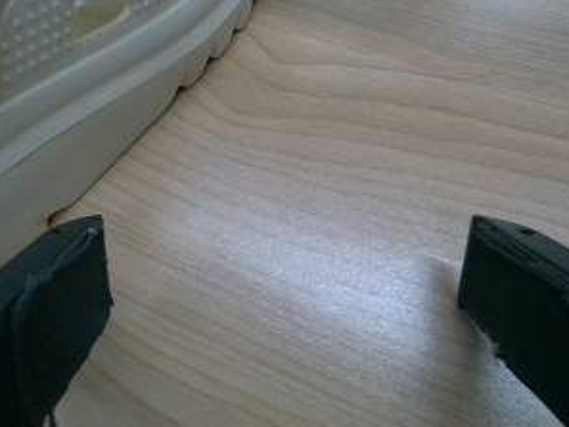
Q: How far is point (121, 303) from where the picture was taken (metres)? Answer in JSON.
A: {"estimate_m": 0.109}
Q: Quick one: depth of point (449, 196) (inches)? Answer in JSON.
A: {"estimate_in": 4.7}
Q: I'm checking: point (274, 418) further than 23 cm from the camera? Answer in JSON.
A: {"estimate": false}
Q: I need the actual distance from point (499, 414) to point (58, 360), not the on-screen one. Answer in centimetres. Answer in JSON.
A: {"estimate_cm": 9.3}
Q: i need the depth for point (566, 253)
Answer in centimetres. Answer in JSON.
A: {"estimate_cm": 7.5}
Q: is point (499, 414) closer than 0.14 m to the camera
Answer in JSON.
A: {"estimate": true}
